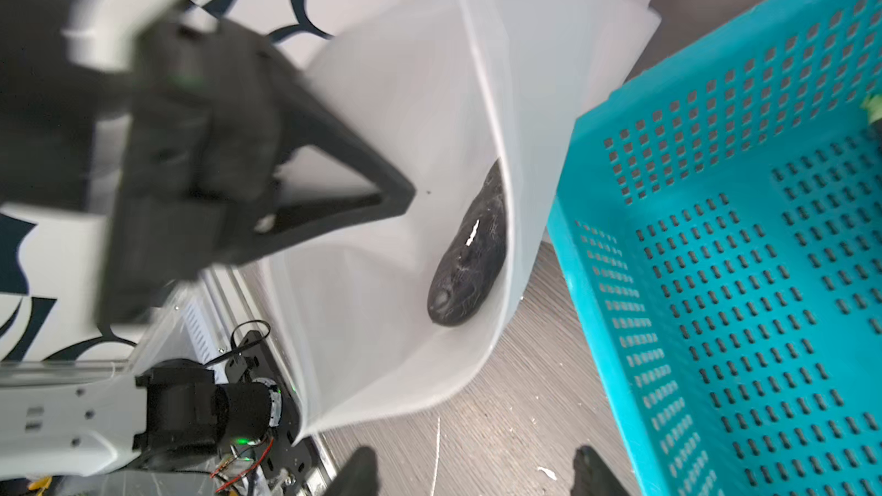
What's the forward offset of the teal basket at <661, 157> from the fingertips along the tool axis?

Around 19.9cm to go.

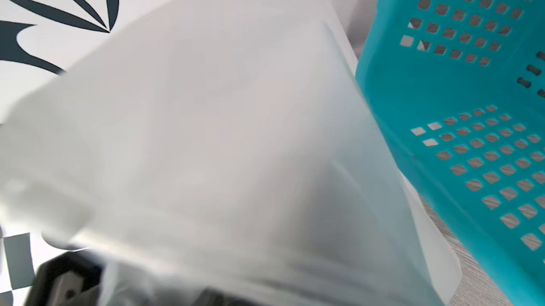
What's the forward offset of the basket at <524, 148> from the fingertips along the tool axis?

Around 8.2cm to go.

